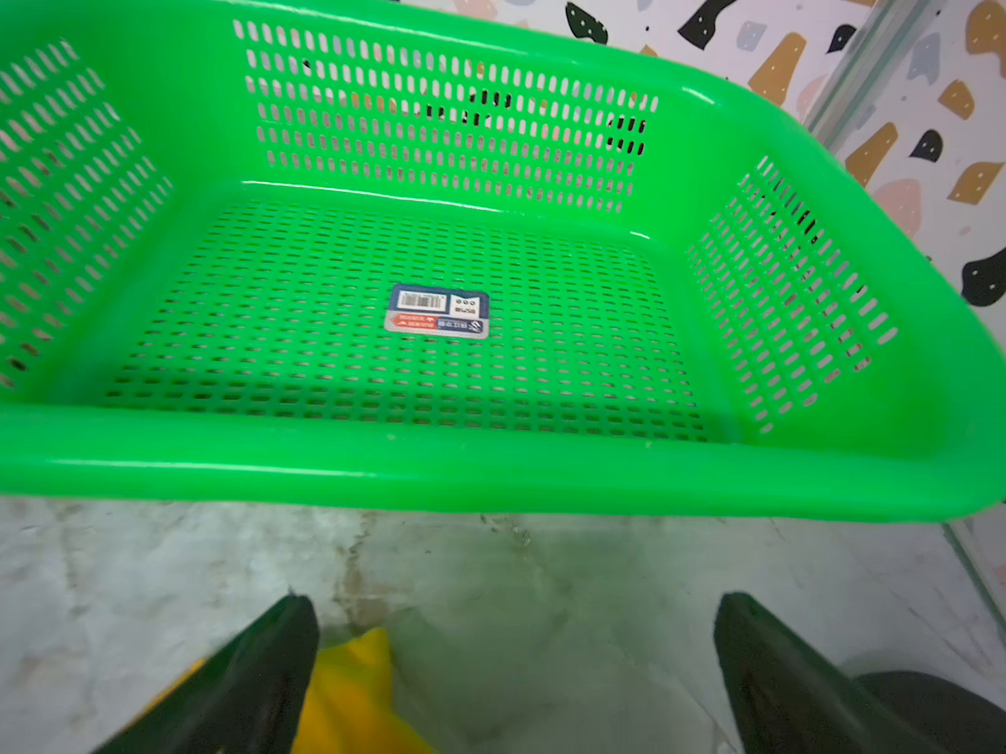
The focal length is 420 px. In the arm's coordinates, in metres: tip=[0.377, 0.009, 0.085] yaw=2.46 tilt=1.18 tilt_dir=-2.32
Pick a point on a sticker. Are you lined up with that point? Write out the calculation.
Sticker: at (438, 310)
Spot straight below the gripper: (490, 670)
Offset right in the picture ≈ -0.039 m
Offset up in the picture ≈ 0.155 m
Picture right, in the arm's axes = (cos(yaw), sin(yaw)) = (cos(2.46), sin(2.46)) = (-0.777, 0.630)
Picture up, in the arm's axes = (-sin(yaw), cos(yaw)) = (-0.630, -0.777)
Move = offset right × picture right + offset up × picture up = -0.039 × (-0.777, 0.630) + 0.155 × (-0.630, -0.777) = (-0.067, -0.145) m
Goal = tip + move = (0.377, 0.009) + (-0.067, -0.145) = (0.310, -0.136) m
Length of the move = √((-0.067)² + (-0.145)²) = 0.160 m
Lined up (within 0.02 m)? 0.160 ≥ 0.02, so no
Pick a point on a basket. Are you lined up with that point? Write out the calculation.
Basket: at (447, 462)
Spot straight below the gripper: (490, 670)
Offset right in the picture ≈ -0.020 m
Offset up in the picture ≈ 0.020 m
Picture right, in the arm's axes = (cos(yaw), sin(yaw)) = (cos(2.46), sin(2.46)) = (-0.777, 0.630)
Picture up, in the arm's axes = (-sin(yaw), cos(yaw)) = (-0.630, -0.777)
Move = offset right × picture right + offset up × picture up = -0.020 × (-0.777, 0.630) + 0.020 × (-0.630, -0.777) = (0.003, -0.028) m
Goal = tip + move = (0.377, 0.009) + (0.003, -0.028) = (0.380, -0.019) m
Length of the move = √(0.003² + (-0.028)²) = 0.028 m
Lined up (within 0.02 m)? 0.028 ≥ 0.02, so no
